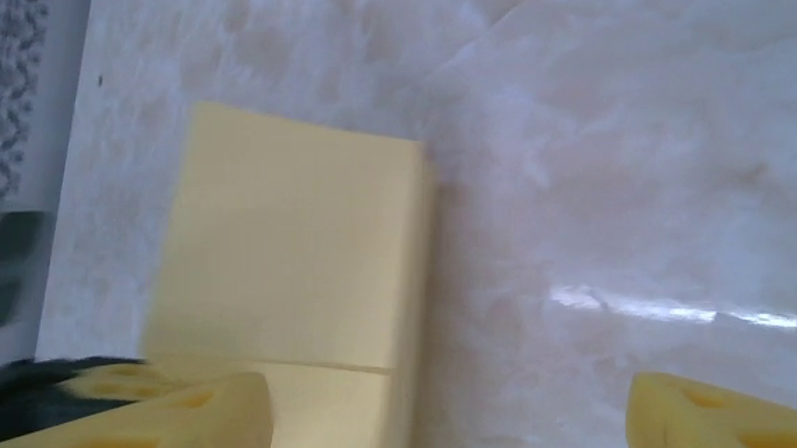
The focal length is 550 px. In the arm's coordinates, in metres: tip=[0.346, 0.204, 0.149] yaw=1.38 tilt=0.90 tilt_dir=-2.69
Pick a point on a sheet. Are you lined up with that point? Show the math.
Sheet: at (293, 256)
Where the gripper would land, going straight down: (677, 354)
Offset right in the picture ≈ -0.117 m
Offset up in the picture ≈ 0.037 m
Picture right, in the arm's axes = (cos(yaw), sin(yaw)) = (cos(1.38), sin(1.38)) = (0.190, 0.982)
Picture up, in the arm's axes = (-sin(yaw), cos(yaw)) = (-0.982, 0.190)
Move = offset right × picture right + offset up × picture up = -0.117 × (0.190, 0.982) + 0.037 × (-0.982, 0.190) = (-0.059, -0.108) m
Goal = tip + move = (0.346, 0.204) + (-0.059, -0.108) = (0.287, 0.096) m
Distance to move = √((-0.059)² + (-0.108)²) = 0.123 m
Lined up (within 0.02 m)? 0.123 ≥ 0.02, so no
